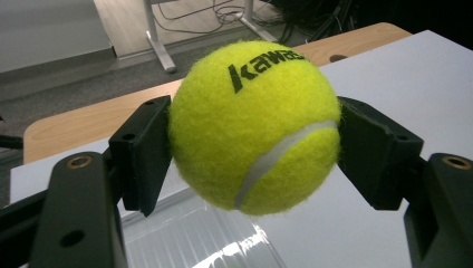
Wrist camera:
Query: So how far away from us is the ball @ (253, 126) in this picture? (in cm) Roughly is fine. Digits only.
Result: 6
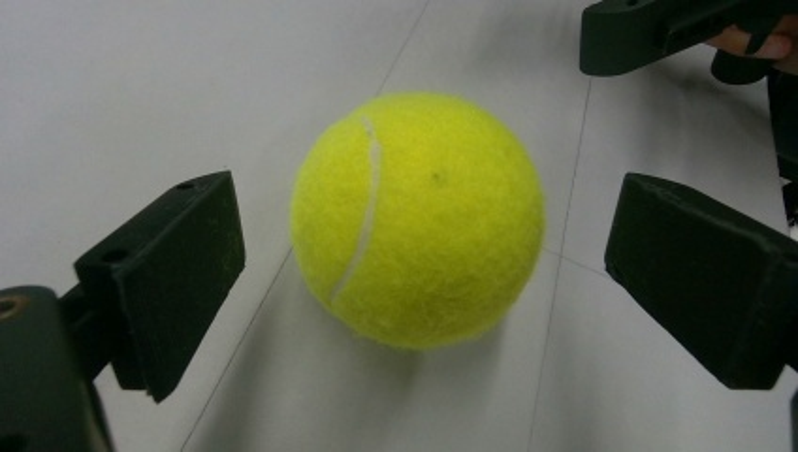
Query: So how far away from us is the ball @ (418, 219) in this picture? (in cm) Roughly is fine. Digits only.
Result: 8
